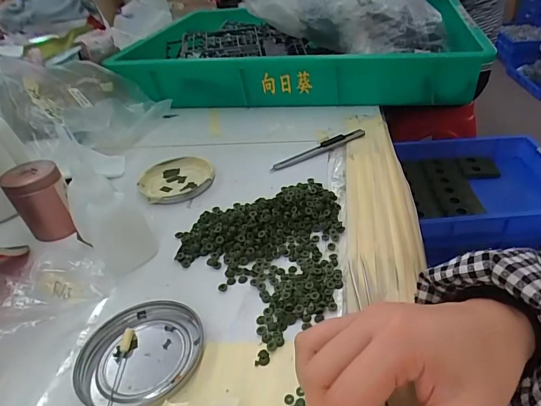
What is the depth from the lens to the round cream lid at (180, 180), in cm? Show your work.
Opposite edges: (137, 189), (214, 170)
True span across the line of sight ≈ 8.9 cm
Span in the image = √((214 - 137)² + (189 - 170)²) = 79 px
Focal length ≈ 390 px
Depth = focal length · true span / span in the image = 390 · 8.9 / 79 = 43.9 cm
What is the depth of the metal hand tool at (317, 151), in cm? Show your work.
Opposite edges: (270, 169), (364, 130)
True span across the line of sight ≈ 12.3 cm
Span in the image = √((364 - 270)² + (169 - 130)²) = 102 px
Depth = focal length · true span / span in the image = 390 · 12.3 / 102 = 47.0 cm
